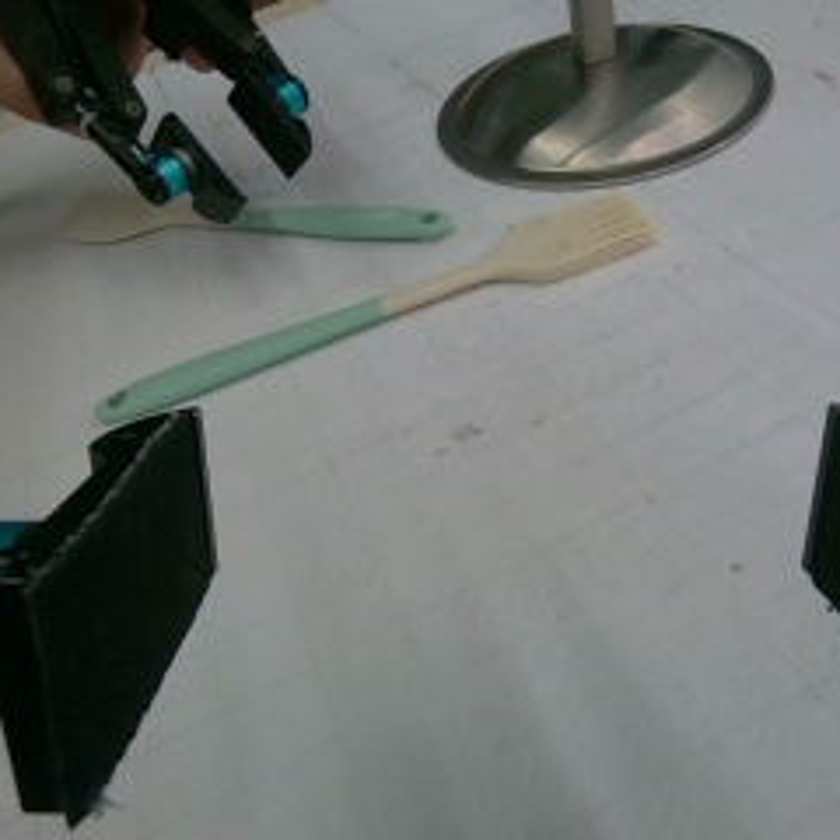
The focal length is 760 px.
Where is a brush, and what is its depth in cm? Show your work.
Pixel: (558, 246)
Edge pixels: (114, 393), (642, 217)
Size in the image = √((642 - 114)² + (393 - 217)²) = 557 px
Physical size ≈ 19.6 cm
Distance = focal length × physical size / size in the image = 760 × 19.6 / 557 = 26.7 cm
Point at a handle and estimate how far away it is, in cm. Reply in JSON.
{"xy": [246, 358], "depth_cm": 26.5}
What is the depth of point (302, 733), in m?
0.174
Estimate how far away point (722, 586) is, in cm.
17.6
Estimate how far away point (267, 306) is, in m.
0.291
